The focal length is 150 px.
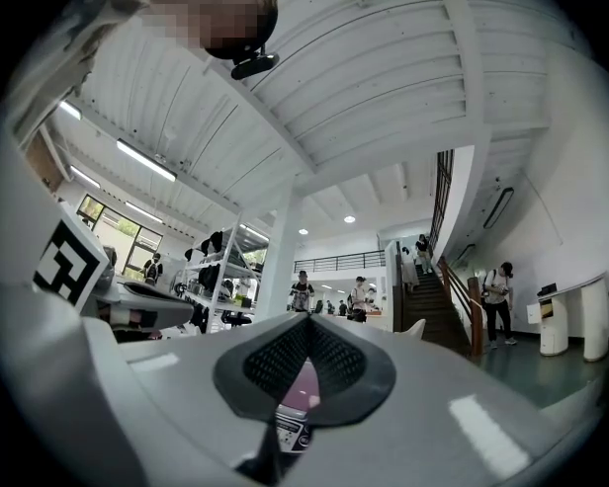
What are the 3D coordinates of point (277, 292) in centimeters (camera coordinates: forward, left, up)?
(146.5, 27.9, -50.4)

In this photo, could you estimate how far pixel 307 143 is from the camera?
1.573 m

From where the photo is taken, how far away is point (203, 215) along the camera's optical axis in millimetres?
3513

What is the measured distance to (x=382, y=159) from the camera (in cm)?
133.2

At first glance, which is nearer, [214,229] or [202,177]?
[202,177]

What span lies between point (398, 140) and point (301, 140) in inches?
43.05

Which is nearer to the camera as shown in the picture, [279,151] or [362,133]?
[362,133]

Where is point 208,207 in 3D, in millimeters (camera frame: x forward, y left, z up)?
(3141, 2284, 830)

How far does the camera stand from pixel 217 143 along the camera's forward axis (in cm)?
163.8

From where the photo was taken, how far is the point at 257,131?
148.3 cm

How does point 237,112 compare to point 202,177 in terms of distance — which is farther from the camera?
point 202,177

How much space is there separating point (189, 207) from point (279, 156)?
2.968m

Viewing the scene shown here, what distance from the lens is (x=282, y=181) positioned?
221.7 cm

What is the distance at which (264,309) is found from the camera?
136.4 centimetres

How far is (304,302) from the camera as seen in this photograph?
280.8cm

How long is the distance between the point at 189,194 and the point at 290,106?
2.844 m

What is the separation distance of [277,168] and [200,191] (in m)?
1.568
